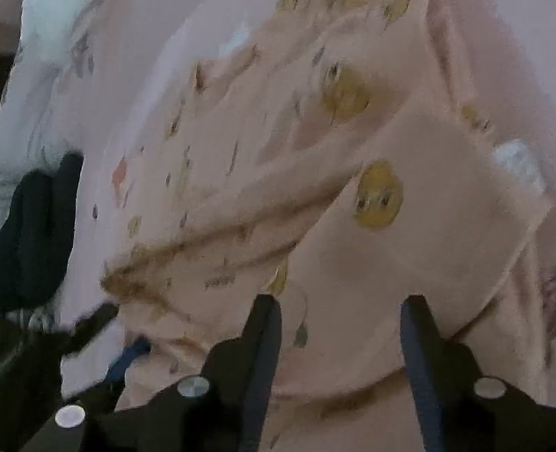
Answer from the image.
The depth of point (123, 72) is 56.9 centimeters.
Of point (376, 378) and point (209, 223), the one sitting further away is point (209, 223).
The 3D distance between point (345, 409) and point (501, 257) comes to 8.0 centimeters.
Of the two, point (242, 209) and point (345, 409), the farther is point (242, 209).
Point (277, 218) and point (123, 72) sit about 48.8 centimeters from each other.
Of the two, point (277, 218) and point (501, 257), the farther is point (277, 218).
